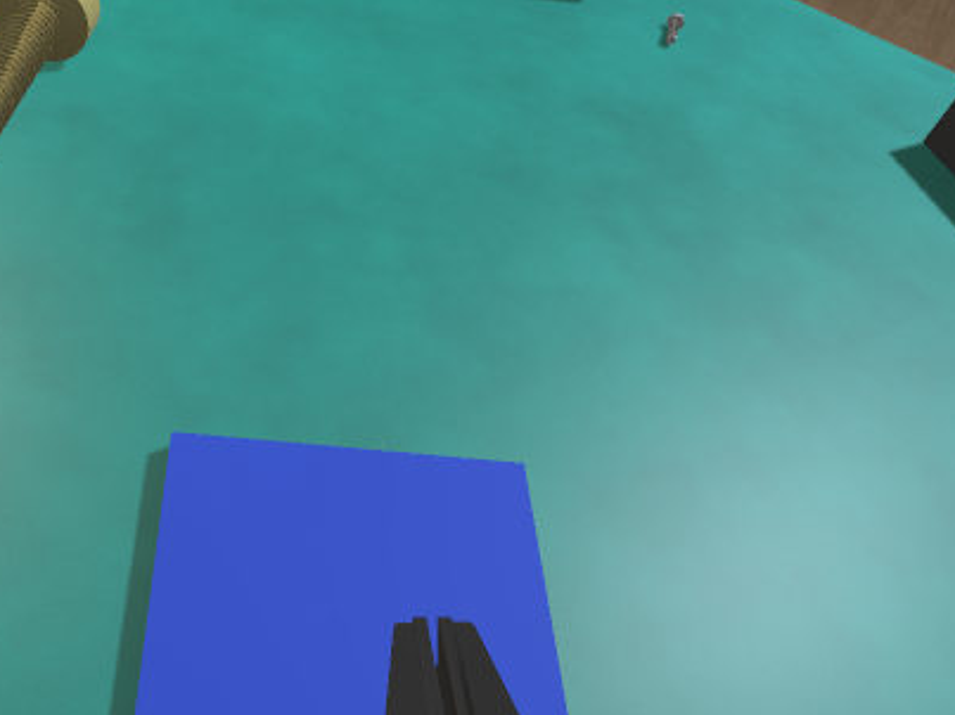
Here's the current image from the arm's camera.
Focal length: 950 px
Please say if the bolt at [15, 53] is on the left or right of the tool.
Pretty sure it's left.
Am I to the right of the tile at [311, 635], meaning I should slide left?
yes
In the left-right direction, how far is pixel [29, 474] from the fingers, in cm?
Something like 9.0 cm left.
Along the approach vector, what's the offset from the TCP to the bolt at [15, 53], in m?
Roughly 0.266 m ahead of the tips.
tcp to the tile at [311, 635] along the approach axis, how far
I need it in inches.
Something like 4.5 in.
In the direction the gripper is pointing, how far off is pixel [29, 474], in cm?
Close to 14.8 cm.
